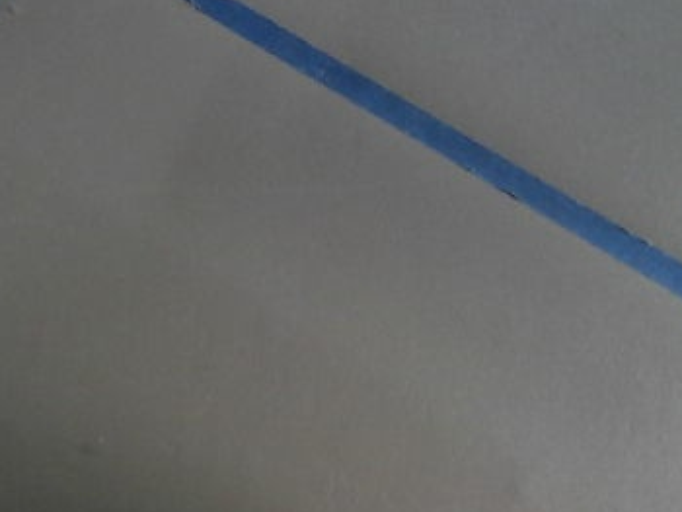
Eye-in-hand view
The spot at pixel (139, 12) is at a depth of 30.9cm.
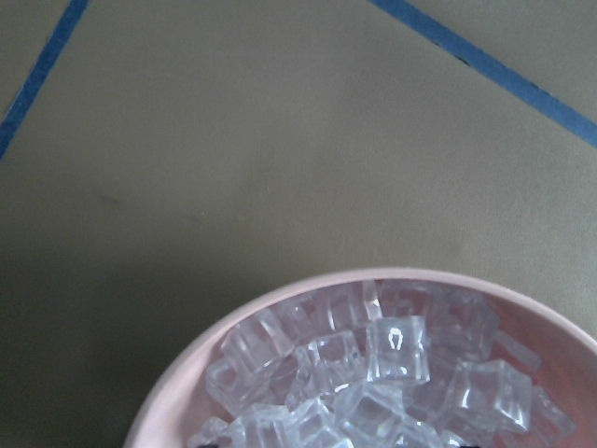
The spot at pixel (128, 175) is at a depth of 24.4cm.
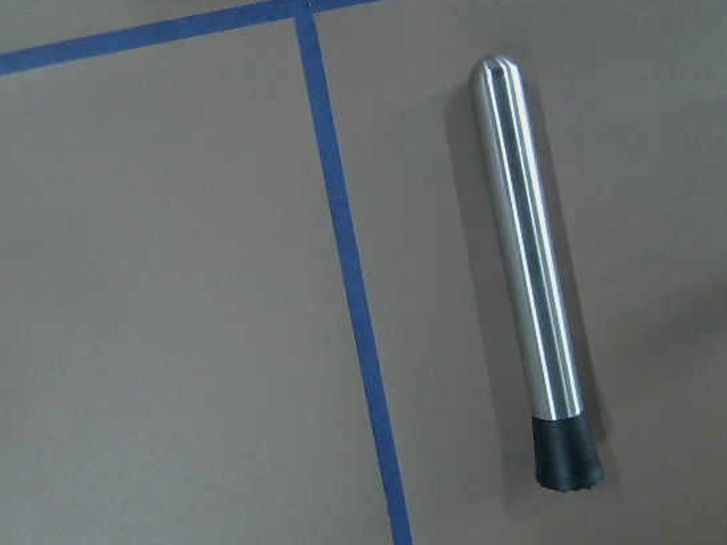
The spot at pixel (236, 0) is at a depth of 29.3cm.
